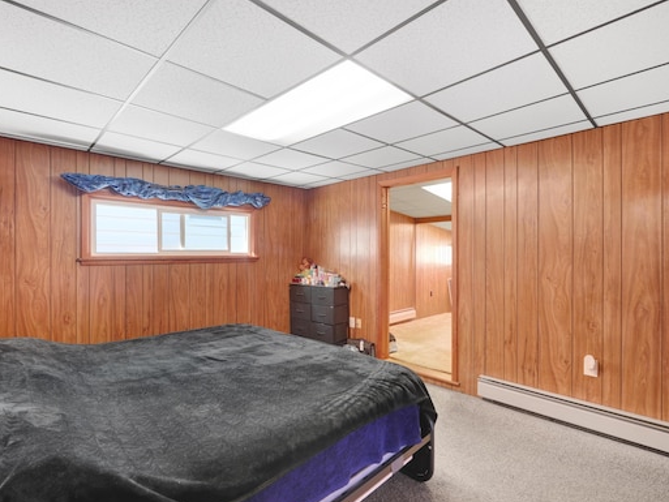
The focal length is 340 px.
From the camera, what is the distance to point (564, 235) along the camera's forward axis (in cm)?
321

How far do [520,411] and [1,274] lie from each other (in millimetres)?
4856

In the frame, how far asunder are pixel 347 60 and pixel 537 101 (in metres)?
1.43

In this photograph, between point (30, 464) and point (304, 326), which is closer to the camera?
point (30, 464)

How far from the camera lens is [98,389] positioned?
1.75 meters

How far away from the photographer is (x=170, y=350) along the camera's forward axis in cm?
256

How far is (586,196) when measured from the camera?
311 centimetres

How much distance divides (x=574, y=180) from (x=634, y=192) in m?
0.41

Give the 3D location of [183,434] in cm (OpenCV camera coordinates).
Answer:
(-63, 76, 136)

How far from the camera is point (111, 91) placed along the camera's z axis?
6.89 feet

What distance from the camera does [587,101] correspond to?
2508mm

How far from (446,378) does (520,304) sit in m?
1.14

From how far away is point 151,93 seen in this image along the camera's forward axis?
2.14 meters

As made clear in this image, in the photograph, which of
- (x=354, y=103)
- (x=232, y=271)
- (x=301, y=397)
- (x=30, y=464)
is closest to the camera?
(x=30, y=464)

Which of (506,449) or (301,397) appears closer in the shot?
(301,397)

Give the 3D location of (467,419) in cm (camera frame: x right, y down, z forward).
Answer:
(114, 147, 310)

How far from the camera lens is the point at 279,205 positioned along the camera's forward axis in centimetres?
508

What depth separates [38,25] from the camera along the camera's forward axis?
146cm

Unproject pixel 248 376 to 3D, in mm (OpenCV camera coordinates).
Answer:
(-540, 773, 2068)

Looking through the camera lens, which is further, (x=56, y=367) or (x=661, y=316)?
(x=661, y=316)

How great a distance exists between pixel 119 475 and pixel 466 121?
301 centimetres

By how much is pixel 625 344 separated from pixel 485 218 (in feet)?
4.97

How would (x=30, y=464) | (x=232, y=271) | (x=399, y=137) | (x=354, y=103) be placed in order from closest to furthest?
(x=30, y=464) → (x=354, y=103) → (x=399, y=137) → (x=232, y=271)
